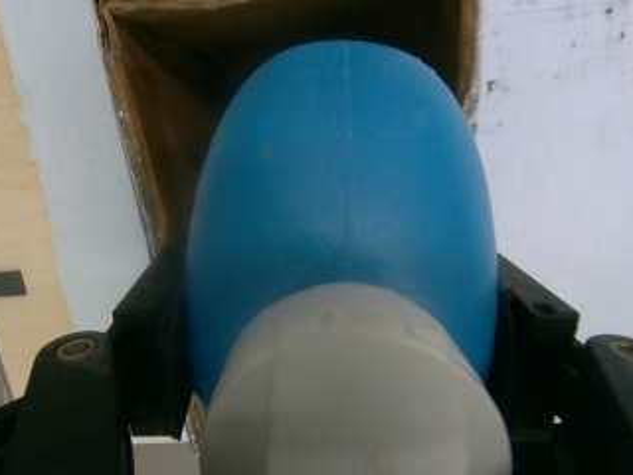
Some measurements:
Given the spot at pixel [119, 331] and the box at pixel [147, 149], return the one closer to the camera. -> the spot at pixel [119, 331]
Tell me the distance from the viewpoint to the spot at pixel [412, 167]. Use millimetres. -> 74 mm
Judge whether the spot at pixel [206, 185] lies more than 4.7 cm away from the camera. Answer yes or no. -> yes
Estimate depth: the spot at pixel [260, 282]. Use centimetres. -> 7.0 cm
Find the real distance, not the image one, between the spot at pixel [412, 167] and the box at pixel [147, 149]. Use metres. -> 0.086 m
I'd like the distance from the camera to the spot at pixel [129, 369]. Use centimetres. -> 7.1 cm
